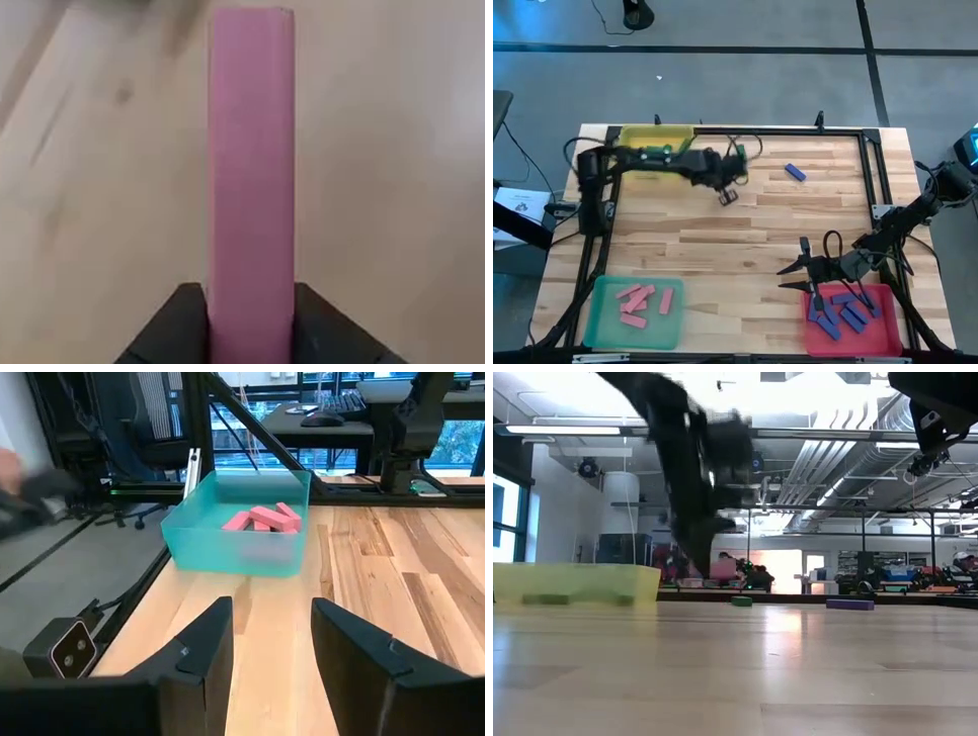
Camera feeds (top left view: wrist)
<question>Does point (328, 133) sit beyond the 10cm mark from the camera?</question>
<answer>Yes</answer>
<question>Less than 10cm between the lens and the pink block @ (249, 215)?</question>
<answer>Yes</answer>
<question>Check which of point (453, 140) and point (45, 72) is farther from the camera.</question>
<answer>Point (45, 72)</answer>
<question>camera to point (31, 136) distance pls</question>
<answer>17.1cm</answer>
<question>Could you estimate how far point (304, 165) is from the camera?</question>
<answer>15.5cm</answer>
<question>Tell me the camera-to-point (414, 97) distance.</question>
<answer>15.1cm</answer>
